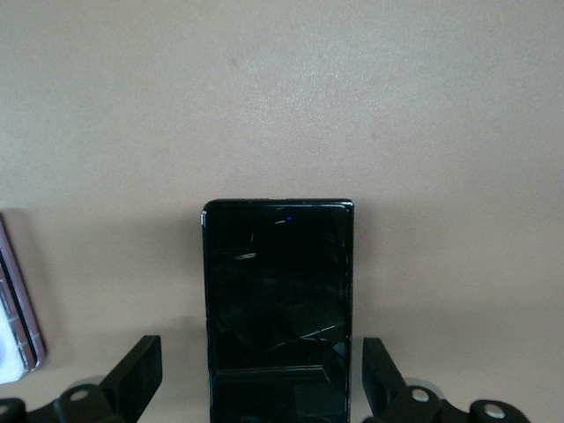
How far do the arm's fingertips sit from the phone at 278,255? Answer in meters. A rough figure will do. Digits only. 0.04
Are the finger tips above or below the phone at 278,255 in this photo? below
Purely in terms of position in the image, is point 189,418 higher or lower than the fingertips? lower
